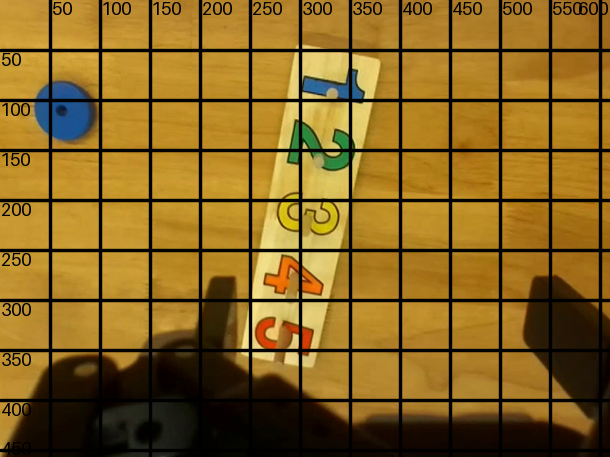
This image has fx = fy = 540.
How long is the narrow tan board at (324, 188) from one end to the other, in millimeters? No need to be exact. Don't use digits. two hundred twenty millimetres
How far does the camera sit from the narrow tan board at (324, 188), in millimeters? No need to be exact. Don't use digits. three hundred sixty-five millimetres
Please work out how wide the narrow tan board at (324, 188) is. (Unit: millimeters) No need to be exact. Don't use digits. fifty-five millimetres
